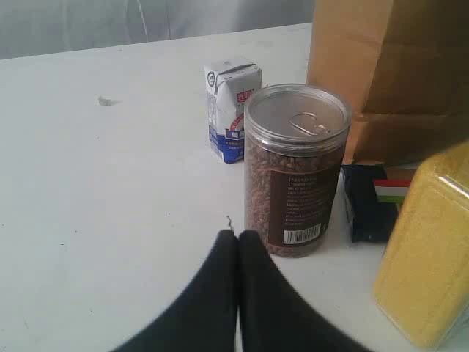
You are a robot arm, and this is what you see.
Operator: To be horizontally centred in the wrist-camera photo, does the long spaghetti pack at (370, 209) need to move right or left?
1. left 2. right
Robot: 1.
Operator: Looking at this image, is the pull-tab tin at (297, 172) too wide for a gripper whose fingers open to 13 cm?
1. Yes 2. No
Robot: 2.
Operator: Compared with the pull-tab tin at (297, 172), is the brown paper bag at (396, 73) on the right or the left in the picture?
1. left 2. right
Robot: 2.
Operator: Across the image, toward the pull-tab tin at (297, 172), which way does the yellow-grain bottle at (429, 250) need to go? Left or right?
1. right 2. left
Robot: 2.
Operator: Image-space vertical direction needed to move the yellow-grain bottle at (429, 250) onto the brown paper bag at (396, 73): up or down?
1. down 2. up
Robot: 2.
